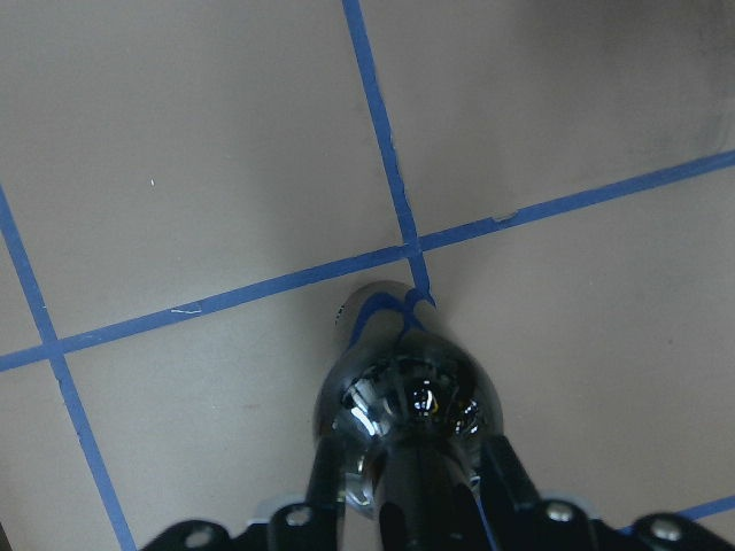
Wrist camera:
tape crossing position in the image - x=417, y=246
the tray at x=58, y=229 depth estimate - No tray in view.
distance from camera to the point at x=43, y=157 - 13 in.
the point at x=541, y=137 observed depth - 13 in.
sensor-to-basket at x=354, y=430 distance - Not in frame.
